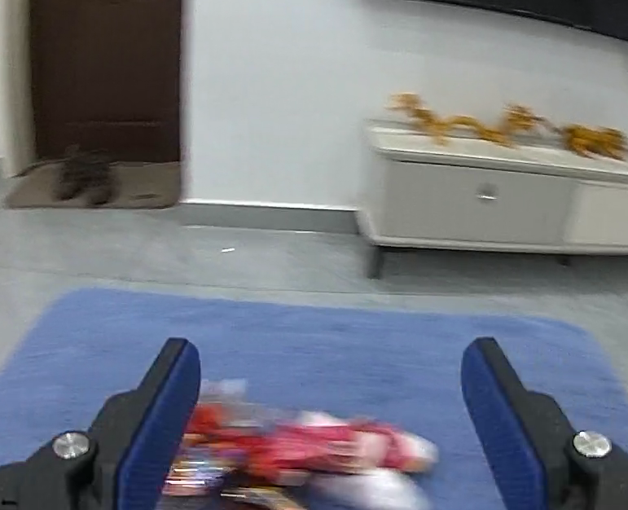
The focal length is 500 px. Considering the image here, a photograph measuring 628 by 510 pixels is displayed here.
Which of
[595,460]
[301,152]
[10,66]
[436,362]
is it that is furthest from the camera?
[10,66]

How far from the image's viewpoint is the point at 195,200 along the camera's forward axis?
68.07 inches

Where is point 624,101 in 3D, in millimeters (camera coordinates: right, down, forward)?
(1152, -550, 1532)

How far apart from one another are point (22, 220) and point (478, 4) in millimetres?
1784

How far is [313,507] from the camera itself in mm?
314

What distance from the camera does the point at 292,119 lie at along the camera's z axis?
1.59 meters

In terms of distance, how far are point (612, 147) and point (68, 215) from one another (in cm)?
199.5

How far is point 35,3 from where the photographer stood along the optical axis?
1898 mm

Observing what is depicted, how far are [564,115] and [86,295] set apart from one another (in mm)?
1636

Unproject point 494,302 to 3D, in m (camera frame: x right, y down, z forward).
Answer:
(0.534, 0.148, 1.414)

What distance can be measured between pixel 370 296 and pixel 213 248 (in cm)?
53.7

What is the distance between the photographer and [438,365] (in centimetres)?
45.2

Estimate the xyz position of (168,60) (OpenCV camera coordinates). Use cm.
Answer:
(-66.4, -86.0, 205.9)

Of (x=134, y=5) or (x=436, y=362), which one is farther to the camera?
(x=134, y=5)

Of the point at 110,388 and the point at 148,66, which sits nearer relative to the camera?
the point at 110,388

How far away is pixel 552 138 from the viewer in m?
1.53

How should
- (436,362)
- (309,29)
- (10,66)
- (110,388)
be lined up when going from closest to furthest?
(110,388) → (436,362) → (309,29) → (10,66)

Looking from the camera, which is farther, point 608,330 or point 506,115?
point 506,115

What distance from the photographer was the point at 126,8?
6.371ft

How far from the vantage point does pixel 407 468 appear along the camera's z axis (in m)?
0.33

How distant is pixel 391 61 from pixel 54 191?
4.815 ft

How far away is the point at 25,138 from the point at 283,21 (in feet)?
4.94

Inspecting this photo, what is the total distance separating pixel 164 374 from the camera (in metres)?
0.10
